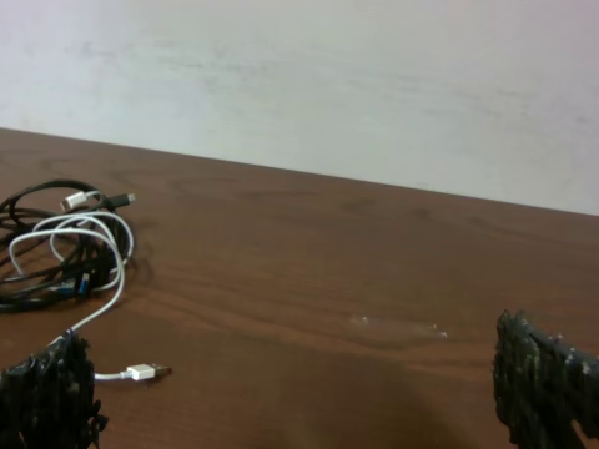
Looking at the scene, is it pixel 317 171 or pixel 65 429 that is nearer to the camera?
pixel 65 429

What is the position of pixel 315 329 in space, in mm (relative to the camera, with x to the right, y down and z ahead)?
(13, 89, 342)

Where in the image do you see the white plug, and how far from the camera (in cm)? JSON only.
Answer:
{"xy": [142, 371], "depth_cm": 27.4}

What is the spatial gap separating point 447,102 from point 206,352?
0.444 meters

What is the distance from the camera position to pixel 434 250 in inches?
18.46

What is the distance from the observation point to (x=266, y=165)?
2.071 feet

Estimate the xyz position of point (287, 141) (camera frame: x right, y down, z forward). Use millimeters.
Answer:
(-18, -124, 607)

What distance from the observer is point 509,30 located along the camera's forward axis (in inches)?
19.52

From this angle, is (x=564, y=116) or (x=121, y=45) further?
(x=121, y=45)

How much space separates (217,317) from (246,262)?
83 mm

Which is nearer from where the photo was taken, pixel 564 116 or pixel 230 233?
pixel 230 233

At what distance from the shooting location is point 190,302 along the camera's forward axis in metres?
0.355

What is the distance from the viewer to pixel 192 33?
0.550 m

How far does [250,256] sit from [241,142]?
25.4 centimetres

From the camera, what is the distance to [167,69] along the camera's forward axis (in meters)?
0.579

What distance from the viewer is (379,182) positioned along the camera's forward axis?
2.024 feet

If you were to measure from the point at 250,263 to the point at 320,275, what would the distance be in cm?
7.2

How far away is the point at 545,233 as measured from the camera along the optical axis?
52.5 centimetres
